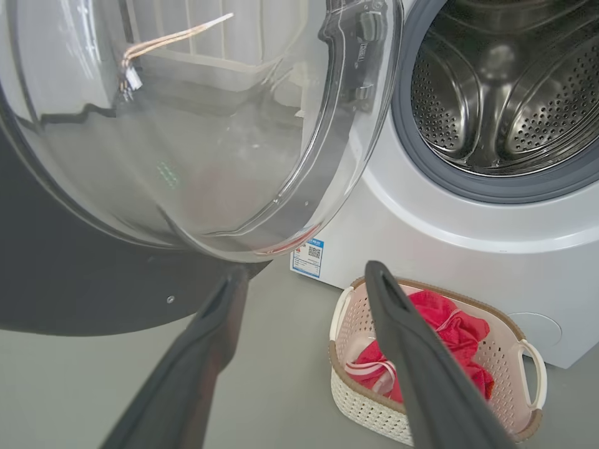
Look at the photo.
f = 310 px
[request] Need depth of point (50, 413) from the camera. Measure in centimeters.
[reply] 42.9
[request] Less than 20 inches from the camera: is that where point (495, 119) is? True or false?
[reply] False.
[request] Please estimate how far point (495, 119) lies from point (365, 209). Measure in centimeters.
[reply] 38.3
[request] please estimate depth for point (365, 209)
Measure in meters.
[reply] 0.506
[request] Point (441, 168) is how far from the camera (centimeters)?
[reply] 43.2
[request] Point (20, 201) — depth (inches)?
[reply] 6.0
